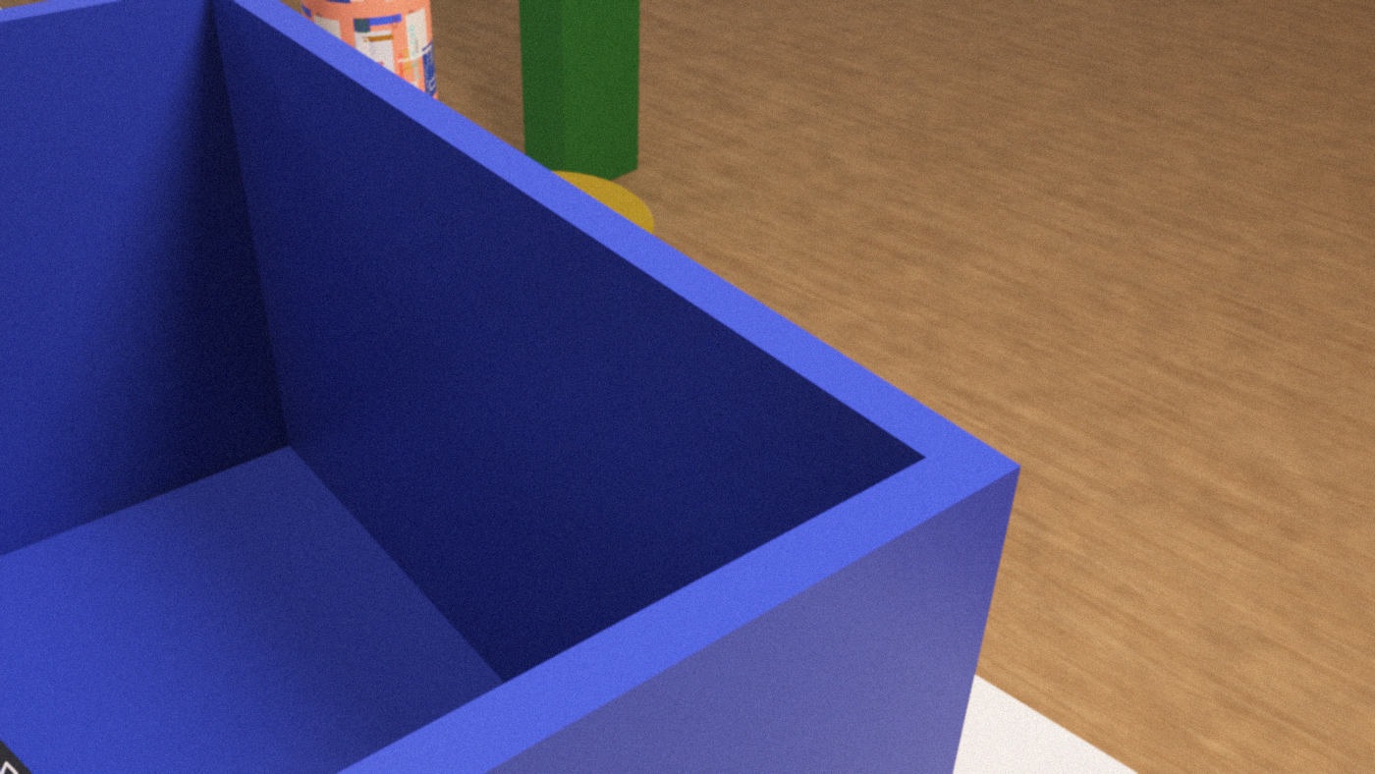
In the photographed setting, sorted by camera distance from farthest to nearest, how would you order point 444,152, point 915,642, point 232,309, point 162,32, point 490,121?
point 490,121, point 232,309, point 162,32, point 444,152, point 915,642

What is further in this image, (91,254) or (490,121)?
(490,121)

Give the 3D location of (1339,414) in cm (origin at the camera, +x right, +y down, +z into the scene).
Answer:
(103.1, 4.4, 209.1)

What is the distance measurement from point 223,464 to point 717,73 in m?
2.87

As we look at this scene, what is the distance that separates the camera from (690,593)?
0.589ft

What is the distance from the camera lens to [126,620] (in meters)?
0.40

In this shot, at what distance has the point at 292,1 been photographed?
3545 millimetres

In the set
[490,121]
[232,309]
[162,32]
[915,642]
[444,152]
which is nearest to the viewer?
[915,642]

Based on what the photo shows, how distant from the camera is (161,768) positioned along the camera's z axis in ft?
1.17

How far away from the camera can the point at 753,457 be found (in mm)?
244

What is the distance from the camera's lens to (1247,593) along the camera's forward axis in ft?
5.71

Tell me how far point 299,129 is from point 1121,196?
2.57 meters

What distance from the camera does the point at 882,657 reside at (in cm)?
20.6

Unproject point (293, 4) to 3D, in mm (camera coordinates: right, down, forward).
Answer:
(-1052, -1020, 3525)

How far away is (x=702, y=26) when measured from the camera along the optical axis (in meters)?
3.49

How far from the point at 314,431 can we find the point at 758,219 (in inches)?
85.75

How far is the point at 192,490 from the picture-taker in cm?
45.4

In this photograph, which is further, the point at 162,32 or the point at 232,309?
the point at 232,309

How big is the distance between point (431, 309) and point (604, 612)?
8.9 centimetres

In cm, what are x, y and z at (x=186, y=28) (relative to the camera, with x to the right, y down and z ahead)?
(-14.6, -10.4, 38.4)

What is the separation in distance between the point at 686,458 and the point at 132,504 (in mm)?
263

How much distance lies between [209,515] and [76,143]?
13.1cm
